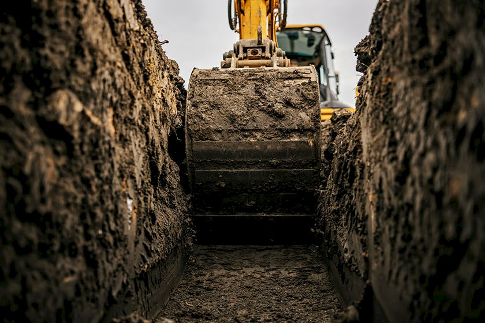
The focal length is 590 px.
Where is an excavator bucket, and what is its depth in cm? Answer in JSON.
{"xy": [253, 151], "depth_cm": 383.3}
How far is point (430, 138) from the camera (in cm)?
265.9
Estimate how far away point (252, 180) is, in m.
3.848
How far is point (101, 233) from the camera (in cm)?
287.6
